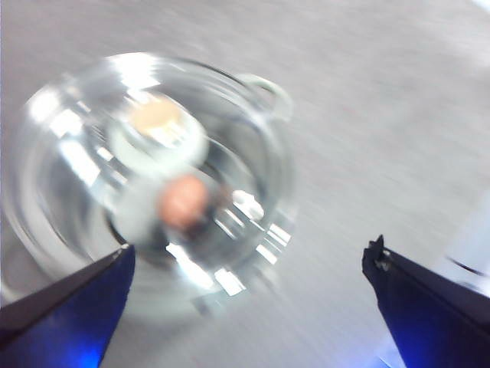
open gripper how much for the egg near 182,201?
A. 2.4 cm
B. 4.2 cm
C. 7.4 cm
B.

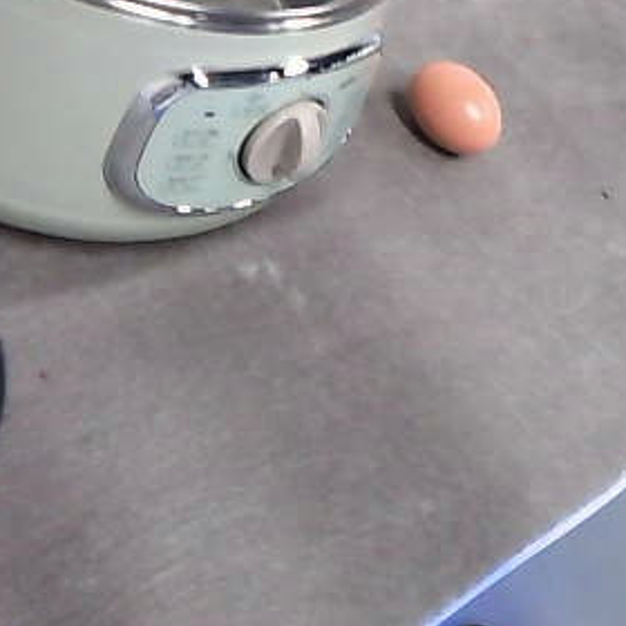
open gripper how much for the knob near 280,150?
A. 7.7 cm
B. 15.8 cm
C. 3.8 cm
C.

